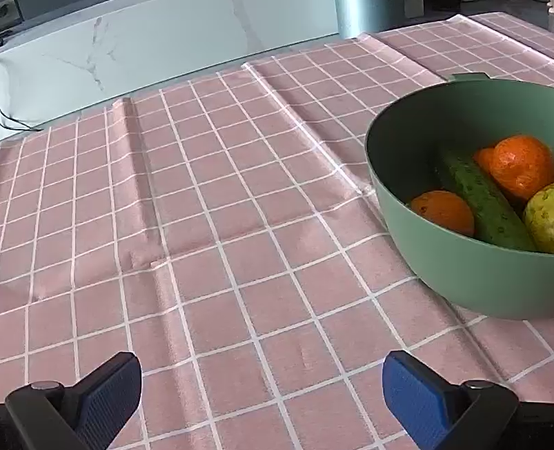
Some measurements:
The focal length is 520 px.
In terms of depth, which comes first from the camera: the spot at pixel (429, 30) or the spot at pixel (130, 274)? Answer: spot at pixel (130, 274)
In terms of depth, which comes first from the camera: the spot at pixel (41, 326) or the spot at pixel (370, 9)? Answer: spot at pixel (41, 326)
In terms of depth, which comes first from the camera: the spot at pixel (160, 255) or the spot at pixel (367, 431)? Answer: spot at pixel (367, 431)
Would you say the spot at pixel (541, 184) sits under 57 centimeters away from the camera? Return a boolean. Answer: True
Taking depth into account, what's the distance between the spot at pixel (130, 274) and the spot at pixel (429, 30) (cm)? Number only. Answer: 55.3
